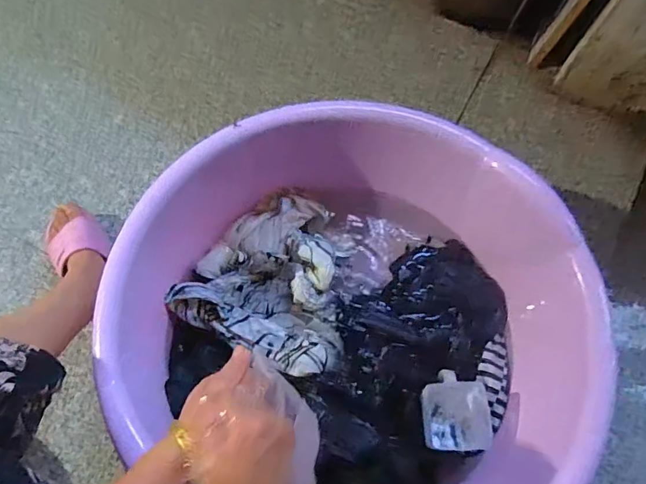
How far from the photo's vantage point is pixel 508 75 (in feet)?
3.24

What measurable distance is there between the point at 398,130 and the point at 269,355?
1.144ft

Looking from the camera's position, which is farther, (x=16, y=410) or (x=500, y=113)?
(x=500, y=113)

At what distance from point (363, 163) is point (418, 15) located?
1.628ft

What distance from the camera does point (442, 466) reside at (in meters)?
0.62

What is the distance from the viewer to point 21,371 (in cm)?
45.2

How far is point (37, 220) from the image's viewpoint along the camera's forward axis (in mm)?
754

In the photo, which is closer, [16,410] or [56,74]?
[16,410]

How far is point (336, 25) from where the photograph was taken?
3.269 ft

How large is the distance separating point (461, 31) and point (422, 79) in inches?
5.62

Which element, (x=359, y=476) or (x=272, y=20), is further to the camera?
(x=272, y=20)

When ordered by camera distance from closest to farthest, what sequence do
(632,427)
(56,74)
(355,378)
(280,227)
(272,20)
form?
(355,378)
(280,227)
(632,427)
(56,74)
(272,20)

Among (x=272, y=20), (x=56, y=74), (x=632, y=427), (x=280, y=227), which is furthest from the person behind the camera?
(x=272, y=20)

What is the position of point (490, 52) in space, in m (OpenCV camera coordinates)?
(0.321, -0.367, 1.005)

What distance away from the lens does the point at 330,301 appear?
66.9 centimetres

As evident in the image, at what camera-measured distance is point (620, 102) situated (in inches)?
37.08

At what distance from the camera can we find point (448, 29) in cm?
101.8

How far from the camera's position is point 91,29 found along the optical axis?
94.5cm

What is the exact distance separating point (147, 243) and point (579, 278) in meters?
0.52

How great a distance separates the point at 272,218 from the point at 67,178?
1.289ft

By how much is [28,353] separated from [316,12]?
85.0 centimetres

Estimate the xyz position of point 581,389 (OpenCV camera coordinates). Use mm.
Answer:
(285, 167, 544)

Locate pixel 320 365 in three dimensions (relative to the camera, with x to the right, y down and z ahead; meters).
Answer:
(-0.004, 0.171, 0.630)
